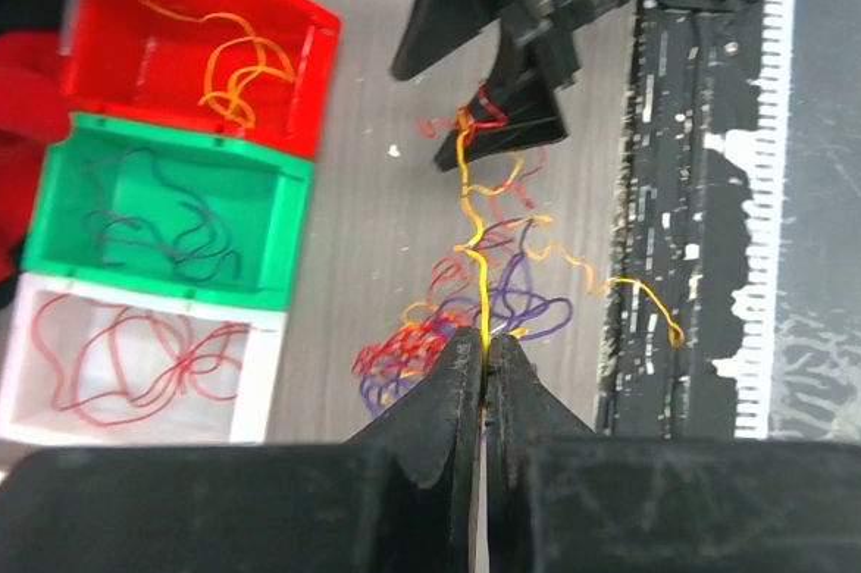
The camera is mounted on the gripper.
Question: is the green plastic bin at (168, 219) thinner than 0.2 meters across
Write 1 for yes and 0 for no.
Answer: 1

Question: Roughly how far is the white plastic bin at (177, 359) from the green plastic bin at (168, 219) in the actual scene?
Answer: 0.117 meters

